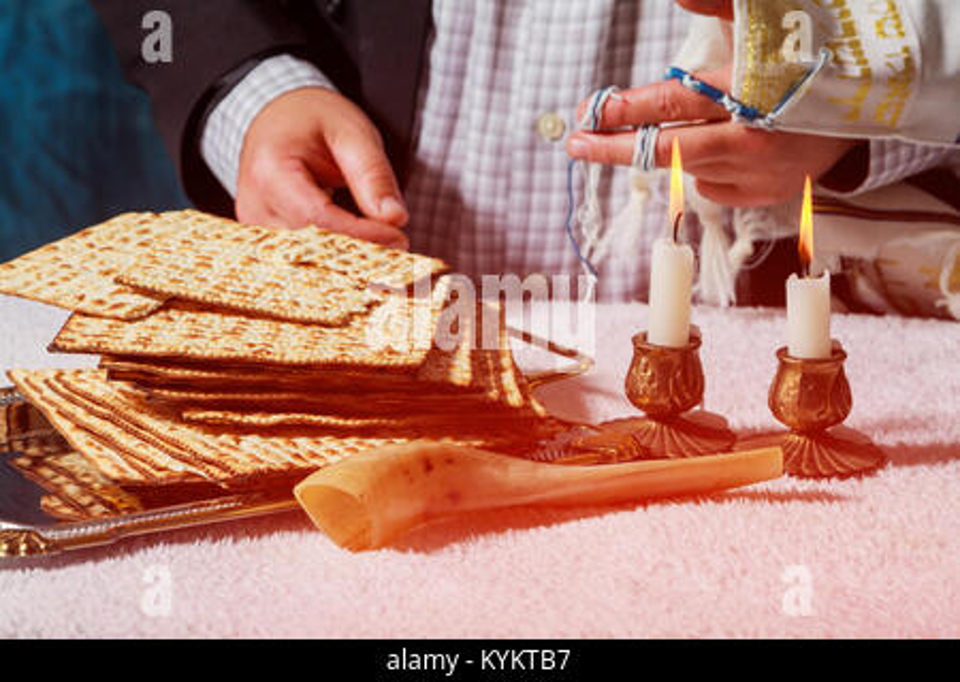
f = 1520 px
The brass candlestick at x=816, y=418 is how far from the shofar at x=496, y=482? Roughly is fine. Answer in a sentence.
The distance separating the shofar at x=496, y=482 and the brass candlestick at x=816, y=418 is roughly 13 cm.

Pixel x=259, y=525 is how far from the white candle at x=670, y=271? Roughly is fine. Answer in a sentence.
The distance separating the white candle at x=670, y=271 and pixel x=259, y=525 is roughly 19 cm.

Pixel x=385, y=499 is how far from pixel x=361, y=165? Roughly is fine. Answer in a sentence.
The distance separating pixel x=361, y=165 and pixel x=385, y=499 is roughly 34 cm.

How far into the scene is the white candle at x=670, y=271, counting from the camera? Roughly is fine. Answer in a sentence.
In this image, the depth of the white candle at x=670, y=271 is roughly 59 cm.

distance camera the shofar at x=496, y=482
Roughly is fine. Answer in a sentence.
In this image, the depth of the shofar at x=496, y=482 is roughly 54 cm.

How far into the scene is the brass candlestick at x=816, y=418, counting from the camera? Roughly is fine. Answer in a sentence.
The brass candlestick at x=816, y=418 is at a depth of 58 cm.

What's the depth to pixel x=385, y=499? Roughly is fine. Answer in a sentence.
In this image, the depth of pixel x=385, y=499 is roughly 51 cm.

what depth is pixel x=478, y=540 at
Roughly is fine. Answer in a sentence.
In this image, the depth of pixel x=478, y=540 is roughly 53 cm.

